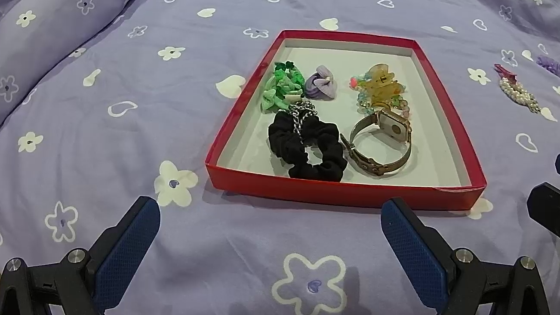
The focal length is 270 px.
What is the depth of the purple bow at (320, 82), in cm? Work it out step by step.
Physical size ≈ 3.5 cm
Opposite edges: (305, 81), (335, 84)
Size in pixels = √((335 - 305)² + (84 - 81)²) = 30 px
Depth = focal length × physical size / size in pixels = 270 × 3.5 / 30 = 31.5 cm
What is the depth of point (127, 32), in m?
0.47
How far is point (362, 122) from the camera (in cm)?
23.4
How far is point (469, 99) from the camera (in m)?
0.27
